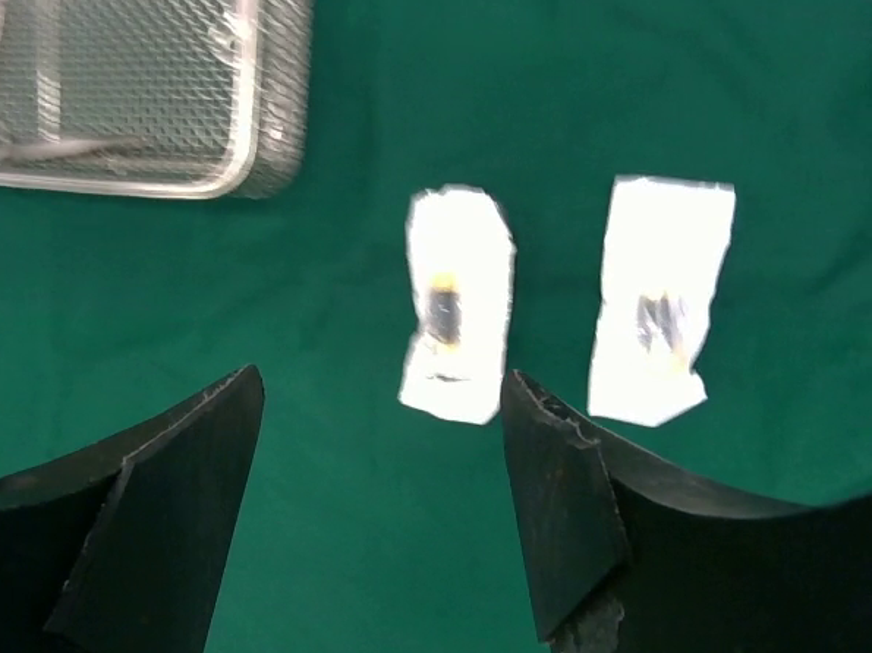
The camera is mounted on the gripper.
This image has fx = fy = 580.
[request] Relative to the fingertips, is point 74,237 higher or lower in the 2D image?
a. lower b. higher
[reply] b. higher
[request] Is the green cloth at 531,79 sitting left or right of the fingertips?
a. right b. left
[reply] a. right
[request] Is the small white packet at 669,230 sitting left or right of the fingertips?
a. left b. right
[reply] b. right
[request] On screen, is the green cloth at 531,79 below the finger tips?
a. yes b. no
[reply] b. no
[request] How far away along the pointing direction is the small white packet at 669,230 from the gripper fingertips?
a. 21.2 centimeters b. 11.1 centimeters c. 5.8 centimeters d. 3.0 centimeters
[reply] b. 11.1 centimeters
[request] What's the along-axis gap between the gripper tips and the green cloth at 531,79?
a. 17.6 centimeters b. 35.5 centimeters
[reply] a. 17.6 centimeters
